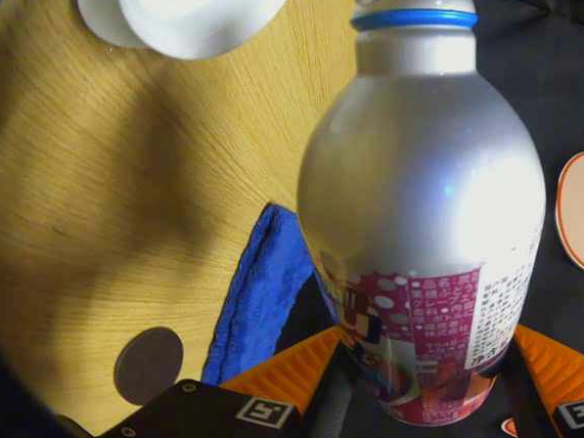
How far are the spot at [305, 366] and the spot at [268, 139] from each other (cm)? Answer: Looks like 20.8cm.
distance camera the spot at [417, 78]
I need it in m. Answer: Maybe 0.062m.
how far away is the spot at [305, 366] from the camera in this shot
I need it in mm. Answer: About 116mm from the camera.
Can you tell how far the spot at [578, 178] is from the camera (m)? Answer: The spot at [578, 178] sits about 0.464m away.
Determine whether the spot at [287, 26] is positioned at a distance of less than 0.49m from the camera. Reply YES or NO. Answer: YES.
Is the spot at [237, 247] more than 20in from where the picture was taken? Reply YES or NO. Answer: NO.
